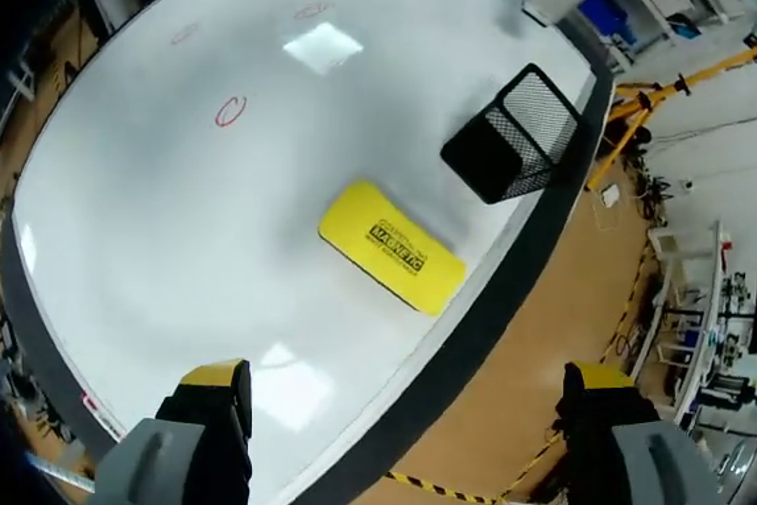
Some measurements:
<question>how wide the yellow eraser at (364,226) is? Tell me briefly.</question>
<answer>Just about 49mm.</answer>
<question>What depth would a depth sensor at the camera report for the yellow eraser at (364,226)? Tell me briefly.</question>
<answer>192mm or so.</answer>
<question>In the real world, how long is the yellow eraser at (364,226)? Answer in a sentence.</question>
<answer>It's about 110mm long.</answer>
